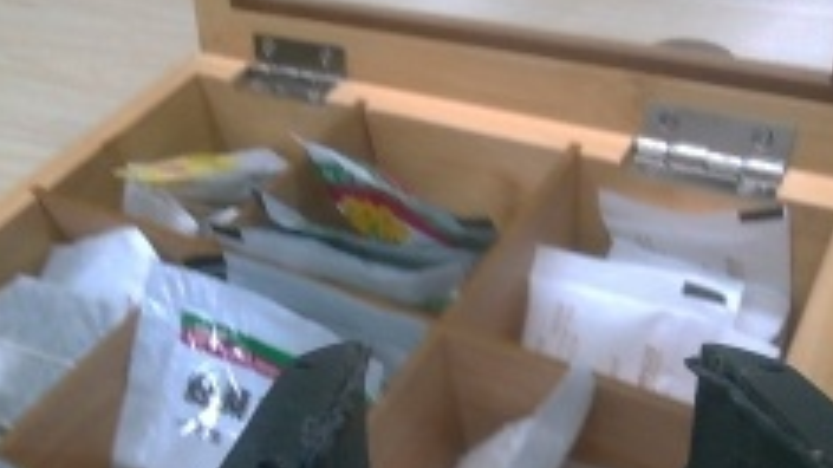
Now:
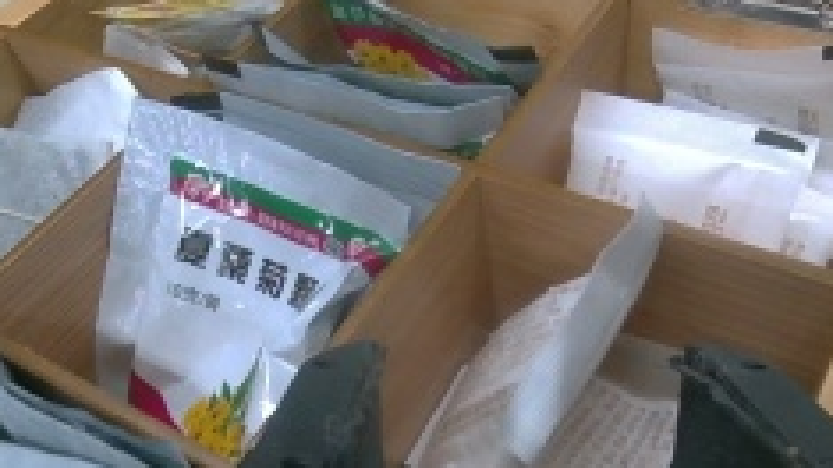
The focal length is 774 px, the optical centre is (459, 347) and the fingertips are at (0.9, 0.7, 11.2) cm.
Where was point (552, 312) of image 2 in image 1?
[506, 450]
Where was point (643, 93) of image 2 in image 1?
[594, 242]
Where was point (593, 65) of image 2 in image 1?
[547, 223]
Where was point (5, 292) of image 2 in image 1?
[36, 431]
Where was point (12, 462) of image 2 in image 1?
out of view
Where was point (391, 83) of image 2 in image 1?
[370, 247]
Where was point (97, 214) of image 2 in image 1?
[116, 359]
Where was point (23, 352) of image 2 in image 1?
out of view
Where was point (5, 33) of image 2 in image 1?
[40, 194]
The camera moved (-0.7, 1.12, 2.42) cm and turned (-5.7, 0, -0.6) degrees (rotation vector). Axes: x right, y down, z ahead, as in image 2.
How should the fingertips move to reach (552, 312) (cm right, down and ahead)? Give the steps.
In image 1: (506, 450)
Lens distortion: small
With the camera's turn undone = (506, 450) rotated by (5.7, 0, 0.6) degrees = (505, 373)
Disparity in y = 373 - 312 = 61 px
Pixels from centre = 373 - 347 = 26 px
Depth = (focal length · move down - pixels from centre · move ahead) / disparity = (774 · 1.12 - 26 · 2.42) / 61 = (866.88 - 62.92) / 61 = 803.96 / 61 = 13.2 cm
Right of the camera = (x - centre x) · depth / focal length = (552 - 459) · 13.2 / 774 = 1.6 cm
Down from the camera = (y - centre y) · depth / focal length = (312 - 347) · 13.2 / 774 = -0.6 cm
Offset = (right, down, depth) - fingertips = (1.6, -0.6, 13.2) - (0.9, 0.7, 11.2) = (0.7, -1.3, 2.0) cm
Between the fingers? no
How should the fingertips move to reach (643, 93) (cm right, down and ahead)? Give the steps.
In image 1: (594, 242)
Lens distortion: small
With the camera's turn undone = (594, 242) rotated by (5.7, 0, 0.6) degrees = (598, 164)
Disparity in y = 164 - 93 = 71 px
Pixels from centre = 164 - 347 = -183 px
Depth = (focal length · move down - pixels from centre · move ahead) / disparity = (774 · 1.12 - (-183) · 2.42) / 71 = (866.88 - (-442.86)) / 71 = 1309.74 / 71 = 18.4 cm
Right of the camera = (x - centre x) · depth / focal length = (643 - 459) · 18.4 / 774 = 4.4 cm
Down from the camera = (y - centre y) · depth / focal length = (93 - 347) · 18.4 / 774 = -6.0 cm
Offset = (right, down, depth) - fingertips = (4.4, -6.0, 18.4) - (0.9, 0.7, 11.2) = (3.5, -6.7, 7.2) cm
Between the fingers? no
